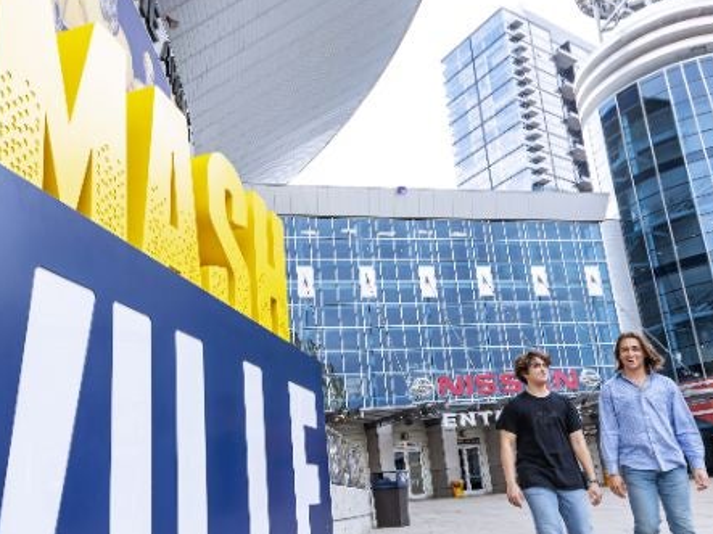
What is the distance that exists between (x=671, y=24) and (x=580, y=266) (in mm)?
18830

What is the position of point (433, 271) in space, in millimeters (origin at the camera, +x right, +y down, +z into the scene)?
(4491, 336, 39159)

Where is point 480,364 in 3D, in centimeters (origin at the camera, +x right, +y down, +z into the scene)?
(699, 568, 3740)

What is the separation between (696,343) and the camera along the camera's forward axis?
3692cm

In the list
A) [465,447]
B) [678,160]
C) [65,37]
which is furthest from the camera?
[678,160]

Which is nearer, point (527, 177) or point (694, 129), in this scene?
point (694, 129)

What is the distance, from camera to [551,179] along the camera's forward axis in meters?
81.7

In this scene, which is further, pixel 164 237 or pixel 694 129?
pixel 694 129

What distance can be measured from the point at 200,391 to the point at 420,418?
3110 cm

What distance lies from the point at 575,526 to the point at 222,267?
9.40 ft

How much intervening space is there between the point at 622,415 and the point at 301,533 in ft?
8.06

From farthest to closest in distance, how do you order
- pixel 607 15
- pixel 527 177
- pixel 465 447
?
pixel 527 177
pixel 607 15
pixel 465 447

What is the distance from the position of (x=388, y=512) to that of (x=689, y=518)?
9485 mm

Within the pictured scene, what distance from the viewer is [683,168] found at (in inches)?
1577

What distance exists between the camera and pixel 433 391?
3587 centimetres

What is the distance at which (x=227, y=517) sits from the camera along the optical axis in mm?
2336

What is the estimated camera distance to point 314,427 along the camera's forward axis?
11.7ft

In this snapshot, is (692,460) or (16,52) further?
(692,460)

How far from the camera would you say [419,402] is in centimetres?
3448

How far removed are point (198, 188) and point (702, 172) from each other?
1645 inches

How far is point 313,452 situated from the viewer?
345 centimetres

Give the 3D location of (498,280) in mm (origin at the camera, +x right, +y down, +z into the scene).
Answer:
(8395, 931, 39713)

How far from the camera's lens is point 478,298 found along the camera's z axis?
39034 mm
